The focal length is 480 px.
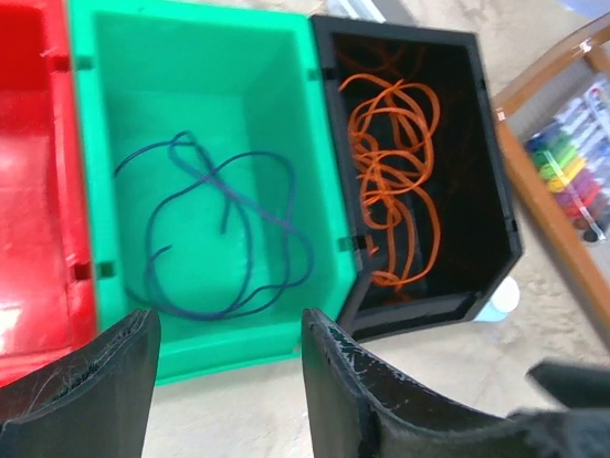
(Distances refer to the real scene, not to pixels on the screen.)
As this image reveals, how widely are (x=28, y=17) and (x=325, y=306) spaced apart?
0.629ft

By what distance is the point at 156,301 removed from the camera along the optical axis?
0.263 metres

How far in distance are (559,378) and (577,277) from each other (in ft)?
0.813

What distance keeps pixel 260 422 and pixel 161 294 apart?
3.81 inches

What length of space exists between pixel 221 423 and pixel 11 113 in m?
0.211

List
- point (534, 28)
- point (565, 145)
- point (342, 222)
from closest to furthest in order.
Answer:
1. point (342, 222)
2. point (565, 145)
3. point (534, 28)

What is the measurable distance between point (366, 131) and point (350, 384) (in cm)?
26.0

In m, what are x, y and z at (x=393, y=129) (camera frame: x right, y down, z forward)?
(0.059, -0.067, 0.333)

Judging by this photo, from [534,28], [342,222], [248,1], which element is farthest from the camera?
[534,28]

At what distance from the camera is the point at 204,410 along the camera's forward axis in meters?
0.267

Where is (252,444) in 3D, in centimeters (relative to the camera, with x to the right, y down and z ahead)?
(-3.2, 12.7, 27.6)

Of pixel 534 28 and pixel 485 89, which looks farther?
pixel 534 28

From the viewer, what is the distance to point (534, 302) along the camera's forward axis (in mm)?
408

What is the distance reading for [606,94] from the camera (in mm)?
448

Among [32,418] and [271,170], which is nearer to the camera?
[32,418]

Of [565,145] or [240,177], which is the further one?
[565,145]

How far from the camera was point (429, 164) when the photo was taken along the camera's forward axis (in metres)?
0.324

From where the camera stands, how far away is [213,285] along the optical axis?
0.281 m

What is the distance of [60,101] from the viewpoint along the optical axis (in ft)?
0.612

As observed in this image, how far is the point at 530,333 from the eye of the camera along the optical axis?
15.73 inches

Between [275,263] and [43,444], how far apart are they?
0.758 feet

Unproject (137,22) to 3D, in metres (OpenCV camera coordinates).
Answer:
(-0.078, -0.095, 0.213)

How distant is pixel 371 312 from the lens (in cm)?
27.8
